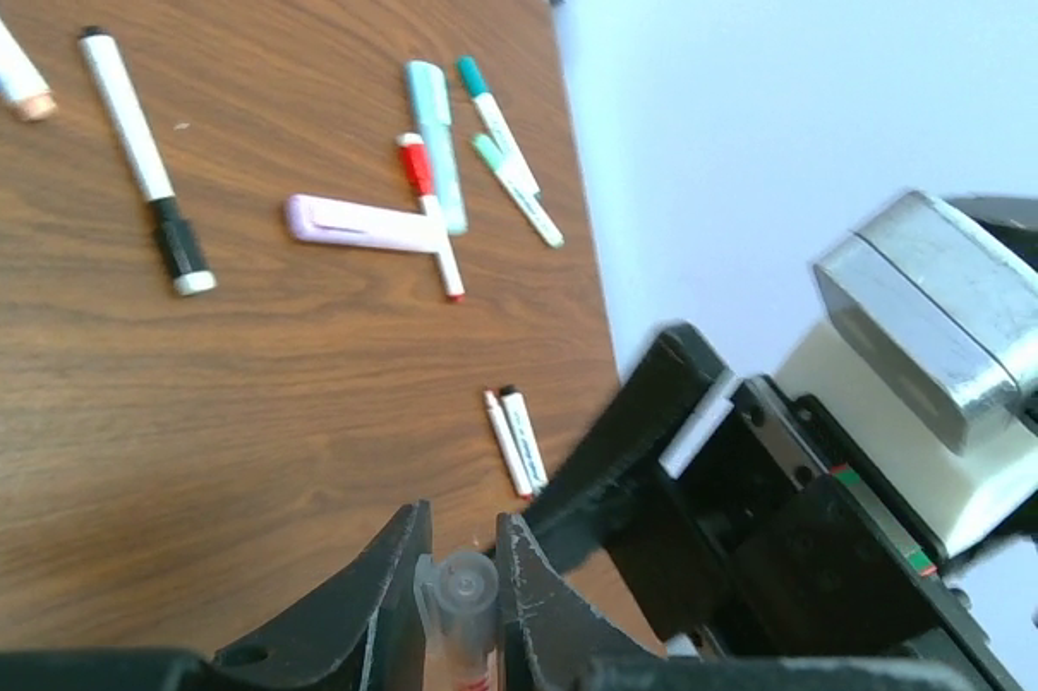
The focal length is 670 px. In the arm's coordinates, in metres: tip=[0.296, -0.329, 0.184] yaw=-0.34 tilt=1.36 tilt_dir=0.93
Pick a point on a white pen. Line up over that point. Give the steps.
White pen: pixel (494, 158)
Spot straight below the gripper: (94, 582)
Gap right in the picture ≈ 0.220 m
Gap up in the picture ≈ 0.345 m
Picture right, in the arm's axes = (cos(yaw), sin(yaw)) = (cos(-0.34), sin(-0.34)) = (0.943, -0.333)
Picture up, in the arm's axes = (-sin(yaw), cos(yaw)) = (0.333, 0.943)
Move = gap right * picture right + gap up * picture up = 0.220 * (0.943, -0.333) + 0.345 * (0.333, 0.943) = (0.322, 0.252) m
New position = tip + move = (0.296, -0.329) + (0.322, 0.252) = (0.618, -0.077) m
Length of the move = sqrt(0.322^2 + 0.252^2) = 0.409 m
Lined up already (within 0.02 m)? 0.409 >= 0.02, so no
